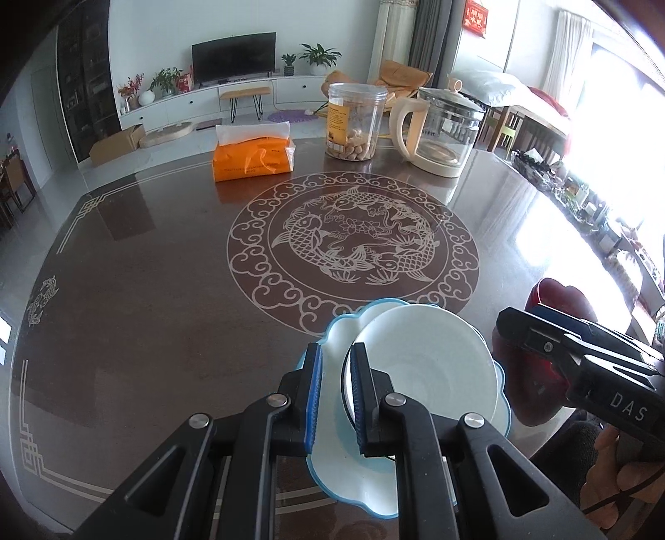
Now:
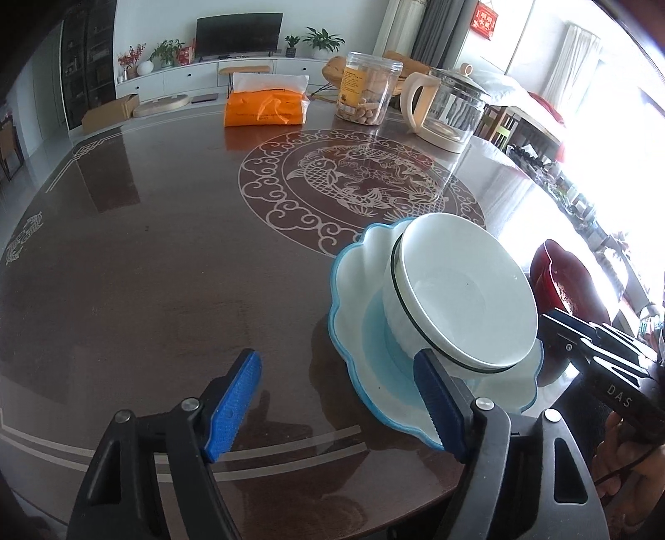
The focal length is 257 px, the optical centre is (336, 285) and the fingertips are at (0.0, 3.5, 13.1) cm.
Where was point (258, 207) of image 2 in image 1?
[245, 283]
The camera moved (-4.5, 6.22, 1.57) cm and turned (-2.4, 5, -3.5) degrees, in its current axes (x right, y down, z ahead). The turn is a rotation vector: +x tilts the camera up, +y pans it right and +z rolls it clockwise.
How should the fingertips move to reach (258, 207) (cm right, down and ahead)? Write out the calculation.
Match in image 1: (245, 283)
Lens distortion: too large to triangulate
Depth by eye: about 25.5 cm
Right of the camera: about -8.3 cm
Down from the camera: about -8.4 cm
From the fingertips = (right, down, depth) - fingertips = (-8.3, -8.4, 25.5) - (0.0, 3.5, 13.1) = (-8.3, -11.9, 12.4) cm
Between the fingers? no
